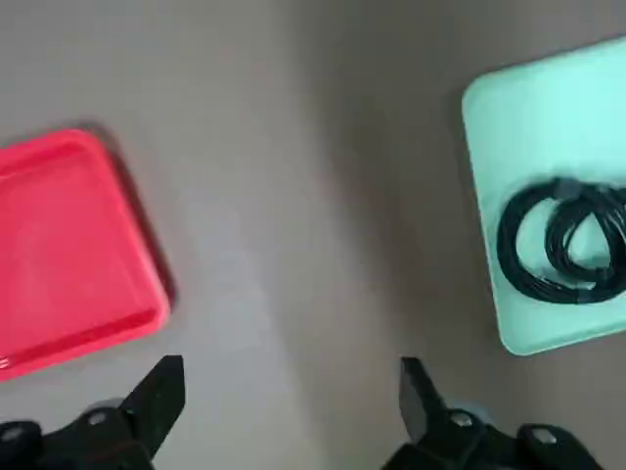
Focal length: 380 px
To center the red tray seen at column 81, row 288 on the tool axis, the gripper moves 30.0cm left and 5.3cm down.
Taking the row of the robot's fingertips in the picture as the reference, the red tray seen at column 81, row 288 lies above it.
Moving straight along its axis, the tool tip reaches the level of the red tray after 32.3cm.
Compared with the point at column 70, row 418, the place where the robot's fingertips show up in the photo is higher.
